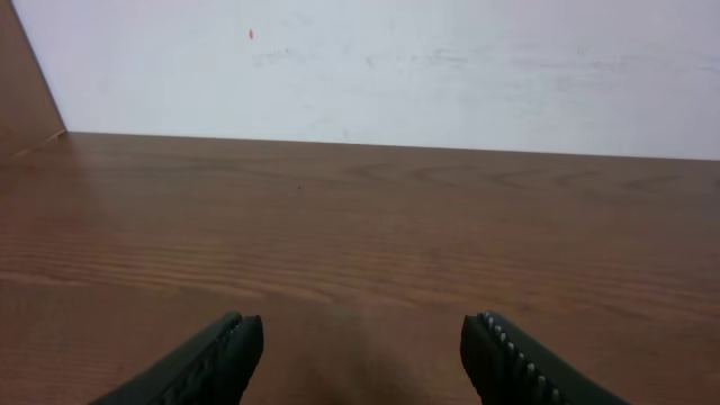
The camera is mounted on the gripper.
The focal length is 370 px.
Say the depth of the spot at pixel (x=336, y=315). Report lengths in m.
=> 0.31
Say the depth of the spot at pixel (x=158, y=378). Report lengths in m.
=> 0.06
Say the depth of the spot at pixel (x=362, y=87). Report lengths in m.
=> 0.57
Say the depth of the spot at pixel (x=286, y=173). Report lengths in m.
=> 0.53
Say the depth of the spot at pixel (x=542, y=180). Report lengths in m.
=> 0.53
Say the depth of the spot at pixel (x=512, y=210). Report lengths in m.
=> 0.46
